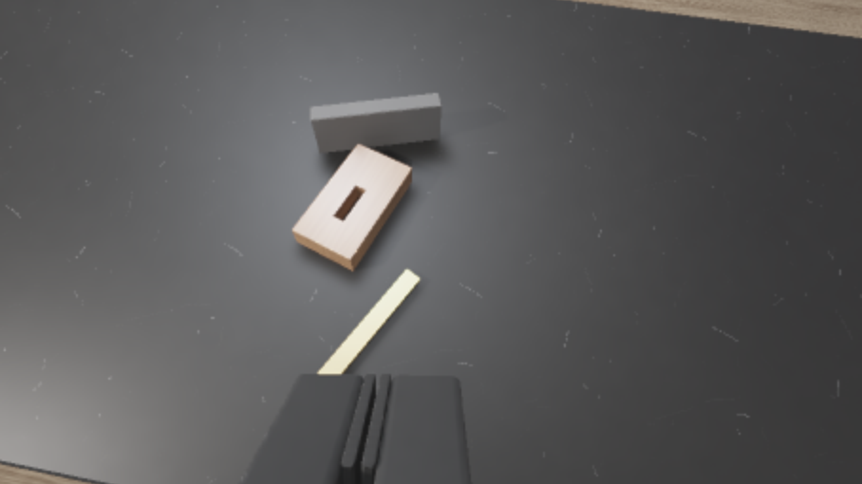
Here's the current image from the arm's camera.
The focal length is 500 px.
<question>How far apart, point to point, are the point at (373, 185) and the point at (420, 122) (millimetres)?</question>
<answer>68</answer>
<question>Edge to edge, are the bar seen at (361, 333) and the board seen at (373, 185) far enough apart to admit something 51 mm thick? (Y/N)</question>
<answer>N</answer>
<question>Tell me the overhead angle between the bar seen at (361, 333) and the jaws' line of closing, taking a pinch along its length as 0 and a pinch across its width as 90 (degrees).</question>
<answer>53</answer>
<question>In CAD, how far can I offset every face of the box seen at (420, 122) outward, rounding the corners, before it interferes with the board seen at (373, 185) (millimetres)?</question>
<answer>9</answer>
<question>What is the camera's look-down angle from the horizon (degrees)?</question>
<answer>63</answer>
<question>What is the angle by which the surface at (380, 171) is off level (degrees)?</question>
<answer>0</answer>
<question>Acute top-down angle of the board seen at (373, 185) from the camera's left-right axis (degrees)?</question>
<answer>62</answer>
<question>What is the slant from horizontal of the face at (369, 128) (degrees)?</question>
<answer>90</answer>
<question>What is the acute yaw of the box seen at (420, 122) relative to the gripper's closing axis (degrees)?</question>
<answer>10</answer>
